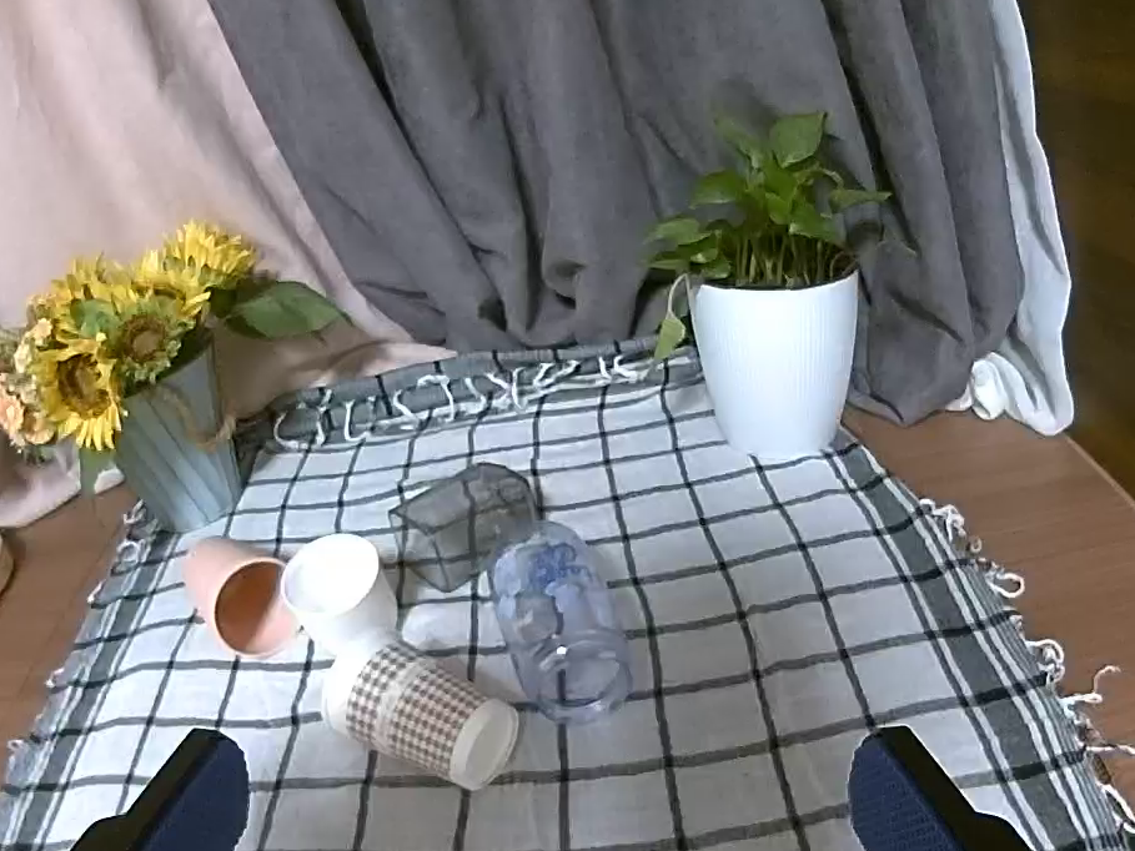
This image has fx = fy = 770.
Input: If a depth image from this camera shows near things brighter, would the sunflower vase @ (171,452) appear darker than the checked paper cup @ (386,699)?
Output: yes
Input: If a robot told to pick up whichever of the checked paper cup @ (386,699) or the sunflower vase is on the right grabbed the wrong one, which did it grab?
Output: the sunflower vase
Input: Should someone behind the camera, looking the same way, grab the white cup @ (337,593) with their left or right hand to avoid reaching across their body?
Output: left
Input: On a slide of this picture viewed from its reverse side, which way from the checked paper cup @ (386,699) is the sunflower vase, right or left?
Output: right
Input: If a second camera were placed far out along the first camera's view direction, facing back at it, which object would it see as closer, the sunflower vase or the checked paper cup @ (386,699)?
Output: the sunflower vase
Input: Using top-left origin pixel coordinates, which of the checked paper cup @ (386,699) or the sunflower vase has the minimum vertical coordinate?
Output: the sunflower vase
